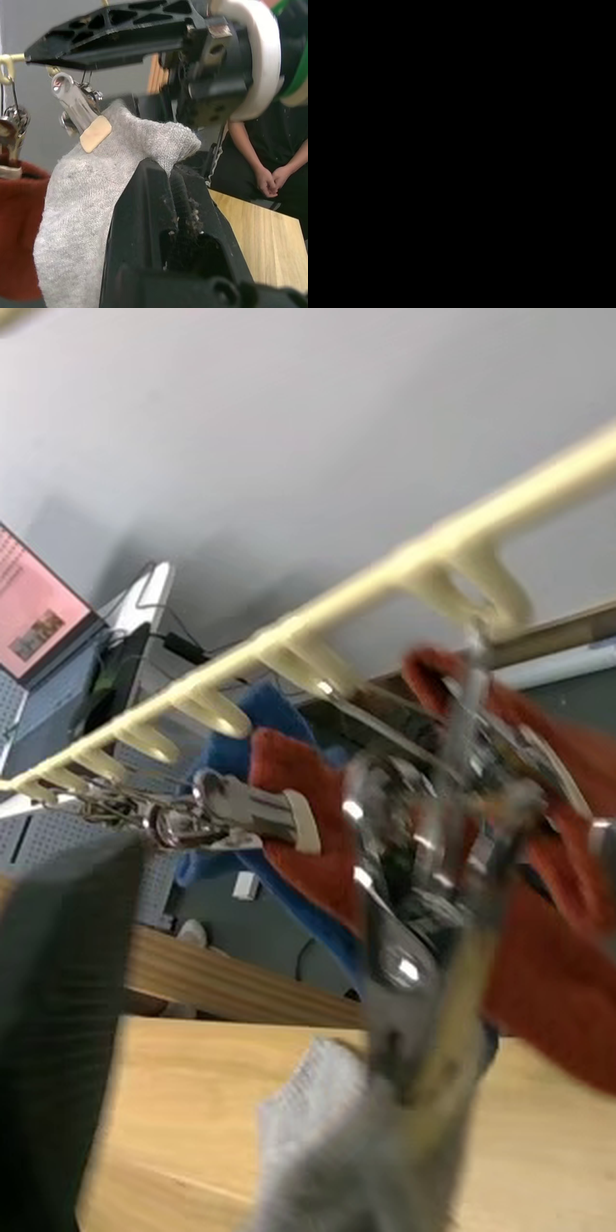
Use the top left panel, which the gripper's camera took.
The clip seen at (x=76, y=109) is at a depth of 14.4 centimetres.
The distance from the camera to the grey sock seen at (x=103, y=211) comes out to 9.9 centimetres.
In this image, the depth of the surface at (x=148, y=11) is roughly 10.1 centimetres.
